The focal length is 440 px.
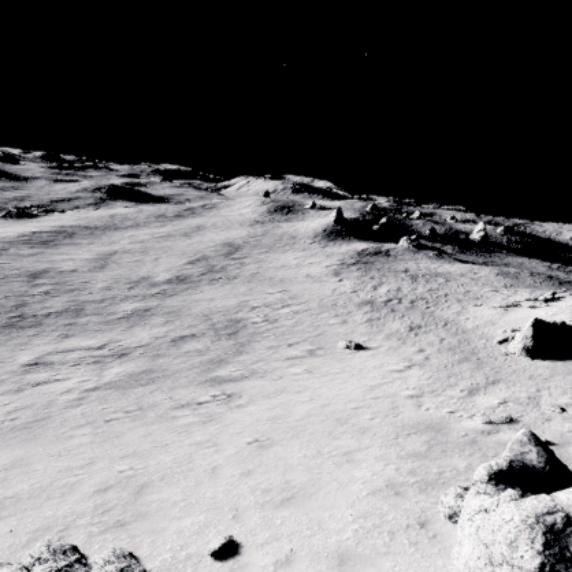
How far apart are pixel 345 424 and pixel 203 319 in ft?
75.5

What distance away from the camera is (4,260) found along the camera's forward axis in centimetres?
5171

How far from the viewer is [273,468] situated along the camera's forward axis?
42.2ft

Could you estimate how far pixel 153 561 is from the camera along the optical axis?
8.52 metres

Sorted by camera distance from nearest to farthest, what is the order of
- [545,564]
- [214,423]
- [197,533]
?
[545,564] < [197,533] < [214,423]

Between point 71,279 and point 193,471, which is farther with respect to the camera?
point 71,279

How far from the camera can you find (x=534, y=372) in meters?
24.0

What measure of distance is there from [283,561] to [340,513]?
2198 mm

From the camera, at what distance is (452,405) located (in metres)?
19.0

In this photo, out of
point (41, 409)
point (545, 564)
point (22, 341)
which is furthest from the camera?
point (22, 341)

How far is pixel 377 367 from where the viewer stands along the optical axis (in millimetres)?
25939

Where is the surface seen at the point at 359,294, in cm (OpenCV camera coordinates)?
(705, 108, 4497)

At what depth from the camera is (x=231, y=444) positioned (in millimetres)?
14840

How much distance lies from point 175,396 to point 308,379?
714 cm

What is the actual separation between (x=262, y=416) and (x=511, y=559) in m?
12.0

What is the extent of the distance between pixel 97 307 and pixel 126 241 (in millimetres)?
40918

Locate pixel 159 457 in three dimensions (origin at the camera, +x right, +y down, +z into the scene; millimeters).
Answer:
(-4226, 5723, 13738)

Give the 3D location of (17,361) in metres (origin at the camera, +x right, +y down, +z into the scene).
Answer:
(-16.43, 4.65, 24.71)

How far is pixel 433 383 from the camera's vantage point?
22539mm

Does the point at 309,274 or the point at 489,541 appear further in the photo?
the point at 309,274

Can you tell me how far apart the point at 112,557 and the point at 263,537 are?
3.24m

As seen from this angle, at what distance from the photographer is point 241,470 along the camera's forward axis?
12796mm

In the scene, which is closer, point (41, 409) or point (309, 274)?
point (41, 409)
